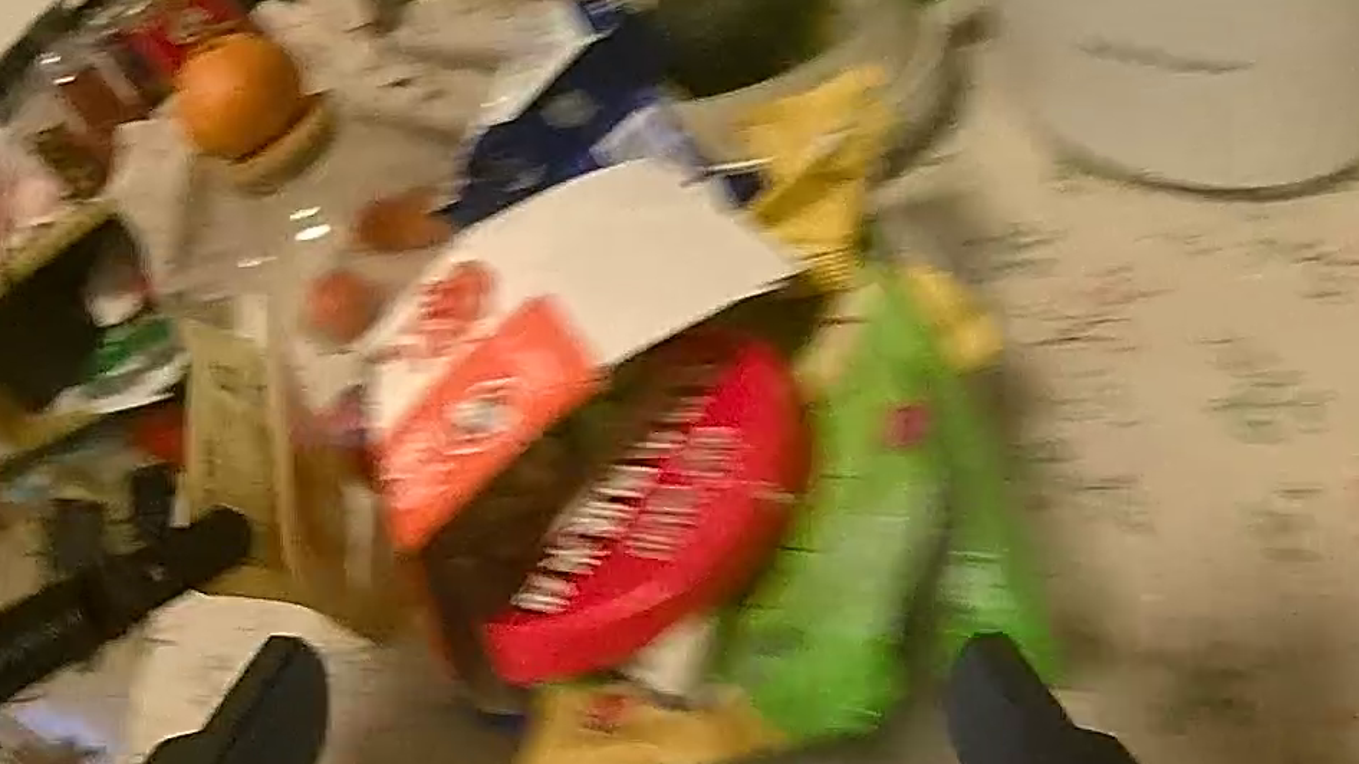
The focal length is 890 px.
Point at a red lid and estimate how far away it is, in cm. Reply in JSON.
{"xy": [651, 519], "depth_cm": 24.1}
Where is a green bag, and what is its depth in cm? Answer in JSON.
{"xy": [866, 547], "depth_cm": 20.7}
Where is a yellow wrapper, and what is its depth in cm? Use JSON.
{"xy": [622, 748], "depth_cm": 22.3}
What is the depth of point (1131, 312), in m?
0.319
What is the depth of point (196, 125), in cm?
44.6
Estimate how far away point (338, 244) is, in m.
0.512
